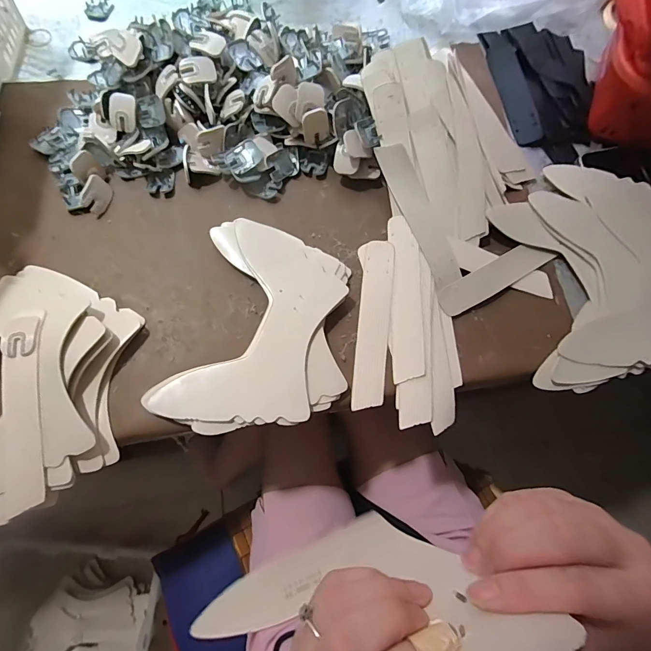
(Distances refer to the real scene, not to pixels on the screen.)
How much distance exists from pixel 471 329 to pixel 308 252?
196mm

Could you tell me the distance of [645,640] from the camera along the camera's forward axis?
278 mm

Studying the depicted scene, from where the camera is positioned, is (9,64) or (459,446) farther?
(459,446)

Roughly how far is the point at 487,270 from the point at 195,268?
325mm

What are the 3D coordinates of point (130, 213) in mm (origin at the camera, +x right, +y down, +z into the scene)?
(-224, -128, 422)

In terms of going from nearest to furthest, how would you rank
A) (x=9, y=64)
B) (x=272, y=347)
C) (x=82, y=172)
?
(x=272, y=347), (x=82, y=172), (x=9, y=64)

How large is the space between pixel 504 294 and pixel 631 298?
13.5 centimetres

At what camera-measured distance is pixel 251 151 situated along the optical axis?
0.426 meters

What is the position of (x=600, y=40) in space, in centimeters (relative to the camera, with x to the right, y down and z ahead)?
(40.6, -42.3, 57.7)

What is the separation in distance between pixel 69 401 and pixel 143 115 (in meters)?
0.328

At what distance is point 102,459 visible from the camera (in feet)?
1.123

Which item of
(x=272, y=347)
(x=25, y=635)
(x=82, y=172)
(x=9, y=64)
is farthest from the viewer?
(x=25, y=635)

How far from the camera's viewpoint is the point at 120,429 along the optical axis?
1.162ft

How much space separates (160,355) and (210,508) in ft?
2.481

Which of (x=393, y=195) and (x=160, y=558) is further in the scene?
(x=160, y=558)

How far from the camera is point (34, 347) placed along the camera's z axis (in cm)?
33.1

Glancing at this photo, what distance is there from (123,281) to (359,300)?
25.6cm

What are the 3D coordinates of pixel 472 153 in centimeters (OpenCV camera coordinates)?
(16.2, -19.0, 42.6)

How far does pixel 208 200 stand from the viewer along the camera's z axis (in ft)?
1.433

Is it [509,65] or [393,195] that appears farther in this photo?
[509,65]

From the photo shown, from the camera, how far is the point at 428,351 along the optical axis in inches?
15.60

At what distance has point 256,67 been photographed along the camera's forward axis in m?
0.446

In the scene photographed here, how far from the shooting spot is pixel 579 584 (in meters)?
0.177
